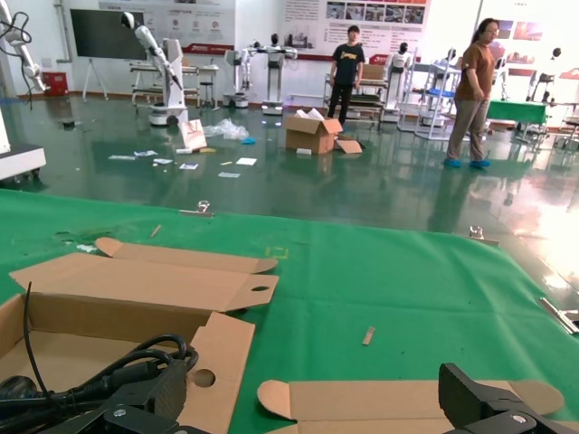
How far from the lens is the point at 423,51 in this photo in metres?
5.36

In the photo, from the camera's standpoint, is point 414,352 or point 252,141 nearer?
point 414,352

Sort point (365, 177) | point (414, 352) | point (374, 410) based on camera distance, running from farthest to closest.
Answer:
1. point (365, 177)
2. point (414, 352)
3. point (374, 410)

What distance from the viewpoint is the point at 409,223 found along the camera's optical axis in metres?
2.67

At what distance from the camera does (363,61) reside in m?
4.86

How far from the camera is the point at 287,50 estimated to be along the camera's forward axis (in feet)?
17.82

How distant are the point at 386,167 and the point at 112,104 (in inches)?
182.04

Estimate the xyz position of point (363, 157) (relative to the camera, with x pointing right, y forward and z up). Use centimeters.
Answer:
(84.6, 418.2, 72.6)

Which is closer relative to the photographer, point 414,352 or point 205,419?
point 205,419

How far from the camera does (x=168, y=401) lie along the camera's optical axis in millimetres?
131

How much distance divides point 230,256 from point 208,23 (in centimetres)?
588.6

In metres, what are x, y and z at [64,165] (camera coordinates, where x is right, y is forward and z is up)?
(-2.123, 3.288, 0.509)

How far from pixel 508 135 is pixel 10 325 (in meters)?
6.69

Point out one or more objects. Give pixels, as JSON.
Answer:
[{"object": "cord", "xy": [99, 376]}]

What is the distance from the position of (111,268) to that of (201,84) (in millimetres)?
5829

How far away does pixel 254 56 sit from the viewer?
5.68m

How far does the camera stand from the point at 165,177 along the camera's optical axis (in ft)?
10.46

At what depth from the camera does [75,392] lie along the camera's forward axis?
0.29 meters
